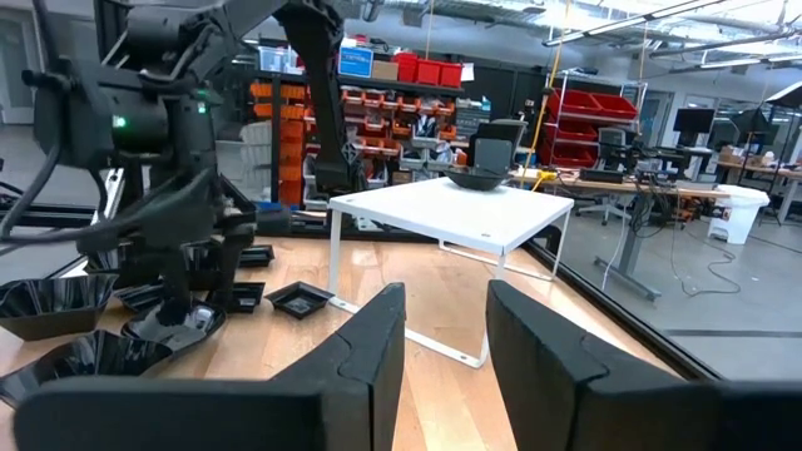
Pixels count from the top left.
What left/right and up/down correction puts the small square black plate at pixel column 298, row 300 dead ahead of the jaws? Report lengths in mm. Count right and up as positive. [-141, -209]
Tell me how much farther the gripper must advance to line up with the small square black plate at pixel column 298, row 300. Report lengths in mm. 346
